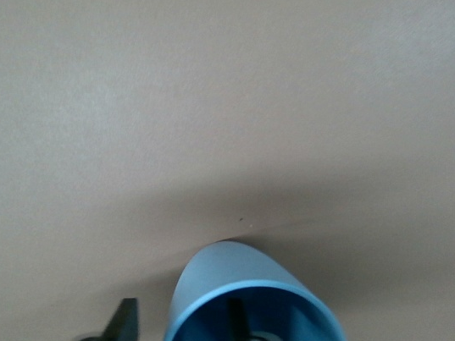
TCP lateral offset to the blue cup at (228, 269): Right by 2.3 centimeters.
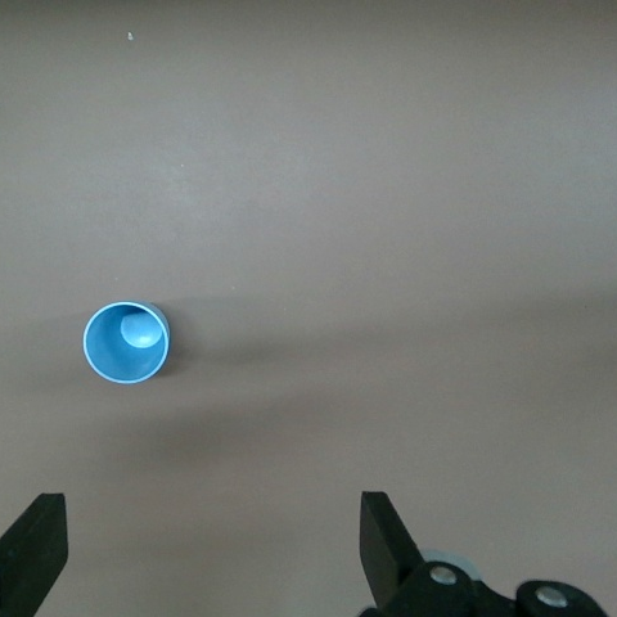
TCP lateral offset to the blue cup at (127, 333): Left by 12.4 centimeters.
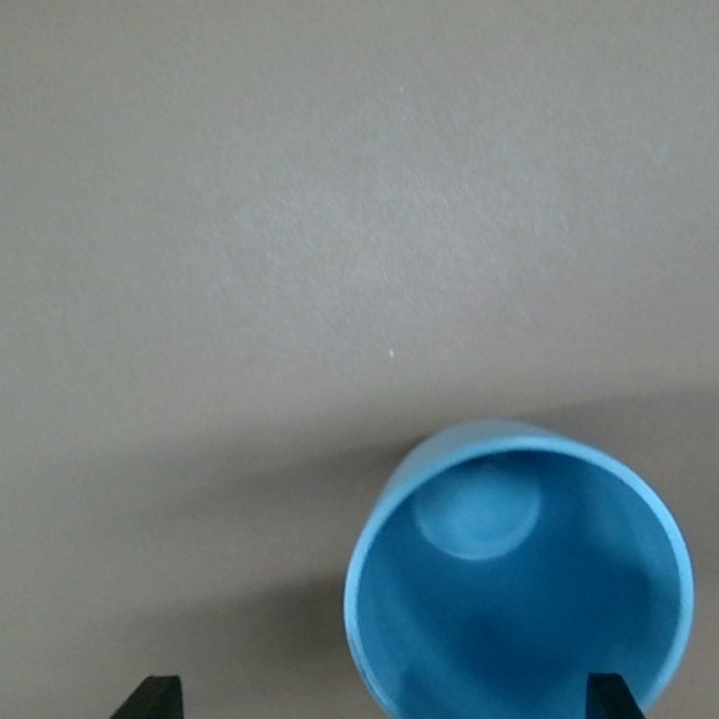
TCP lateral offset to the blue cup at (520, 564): Right by 4.3 centimeters.
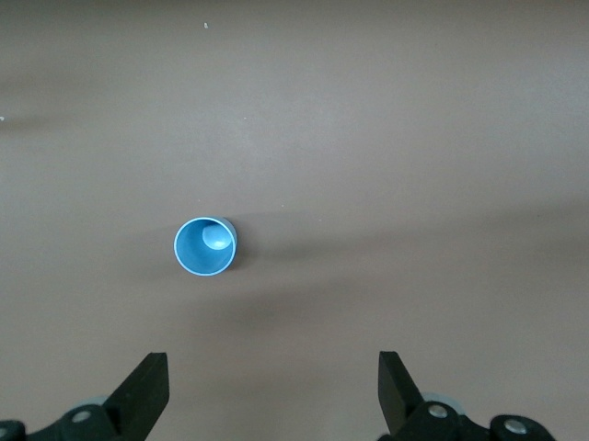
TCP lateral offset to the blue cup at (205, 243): Left by 13.4 centimeters.
